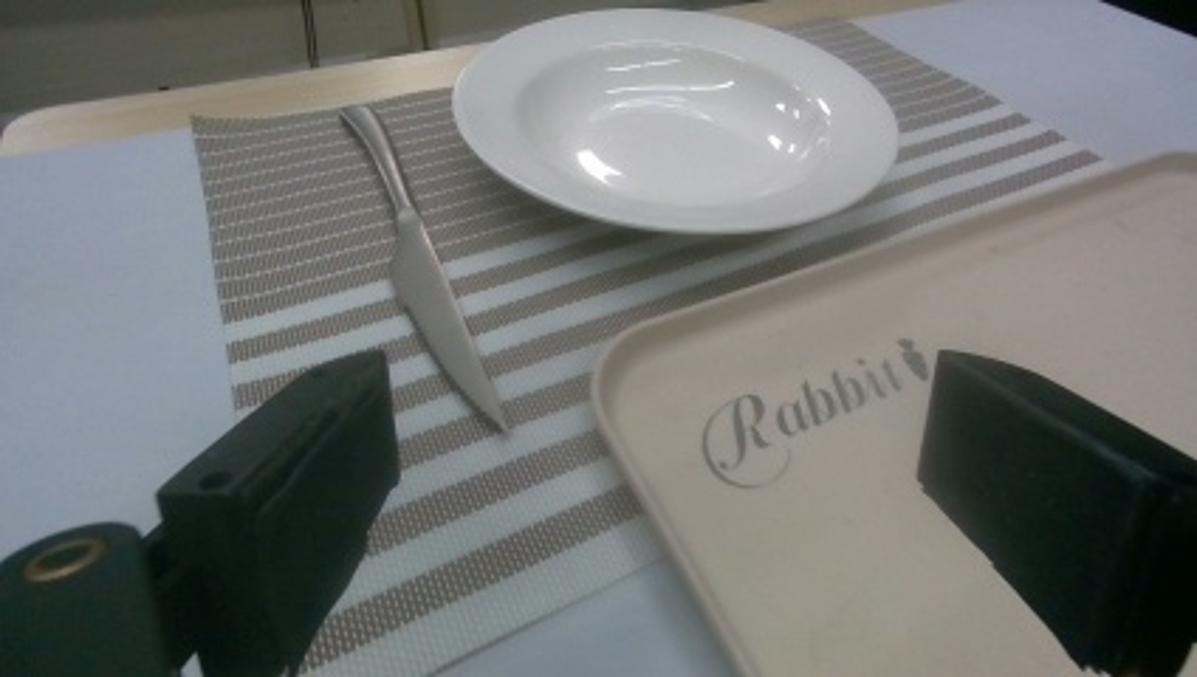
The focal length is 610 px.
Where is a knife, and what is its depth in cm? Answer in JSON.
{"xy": [424, 283], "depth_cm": 24.2}
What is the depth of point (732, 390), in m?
0.214
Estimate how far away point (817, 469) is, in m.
0.195
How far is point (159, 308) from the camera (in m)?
0.228
